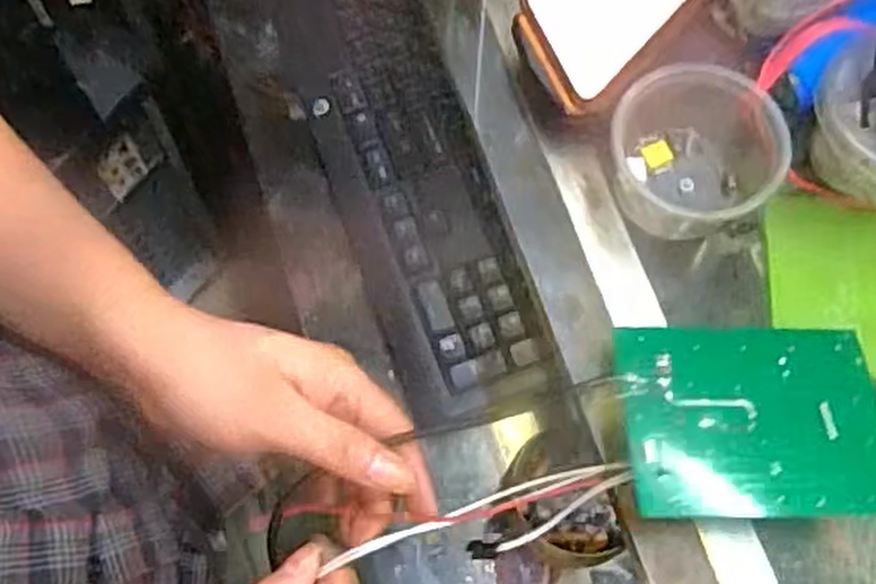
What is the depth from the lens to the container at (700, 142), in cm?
39.6
